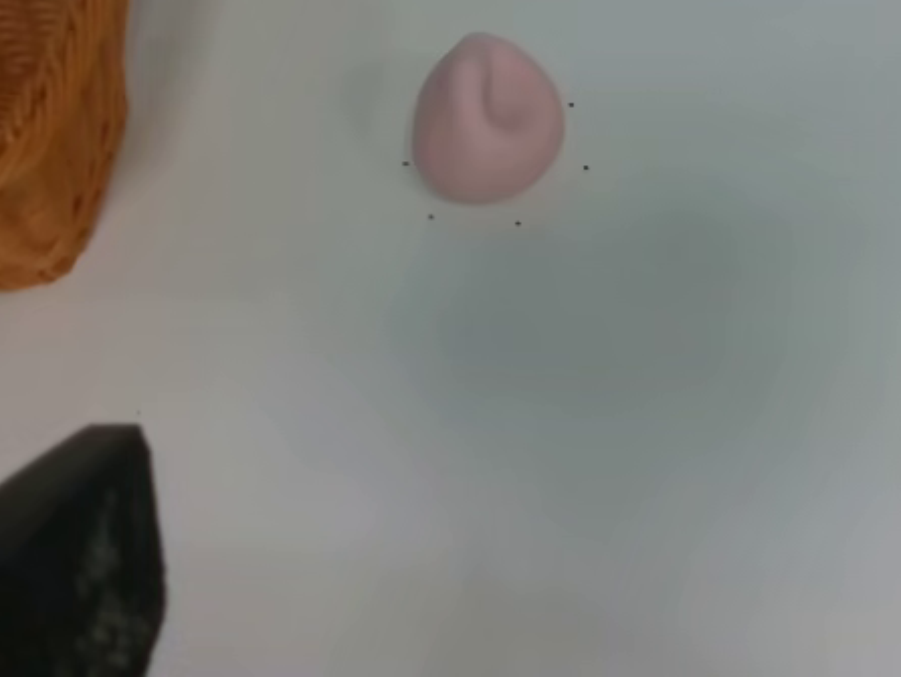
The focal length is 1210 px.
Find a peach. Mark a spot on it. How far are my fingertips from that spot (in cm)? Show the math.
Where the fingertips would meet: at (620, 512), depth ≈ 12.0 cm
Peach: at (481, 118), depth ≈ 47.8 cm
Ahead = object depth - fingertip depth = 47.8 - 12.0 = 35.8 cm
Right of the fingertips ≈ -4.1 cm
Down from the fingertips ≈ -6.3 cm
Distance = sqrt(ahead^2 + right^2 + down^2) = sqrt(35.8^2 + (-4.1)^2 + (-6.3)^2) = 36.6 cm
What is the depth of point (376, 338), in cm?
45.6
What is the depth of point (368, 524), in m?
0.407
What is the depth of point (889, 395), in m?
0.421
